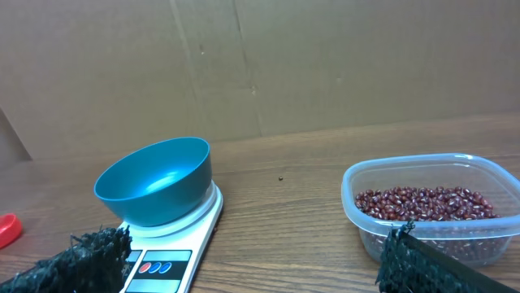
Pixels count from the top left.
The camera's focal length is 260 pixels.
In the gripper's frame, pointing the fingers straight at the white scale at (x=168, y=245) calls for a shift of 0.117 m left and 0.189 m down.
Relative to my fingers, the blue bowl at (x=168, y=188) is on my left.
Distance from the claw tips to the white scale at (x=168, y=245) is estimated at 0.289 m.
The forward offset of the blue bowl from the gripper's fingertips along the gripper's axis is 0.196 m.
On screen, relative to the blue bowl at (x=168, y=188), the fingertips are lower.
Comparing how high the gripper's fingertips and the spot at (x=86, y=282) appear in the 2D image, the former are higher.
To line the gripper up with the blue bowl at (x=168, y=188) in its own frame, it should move 0.109 m left and 0.109 m down.
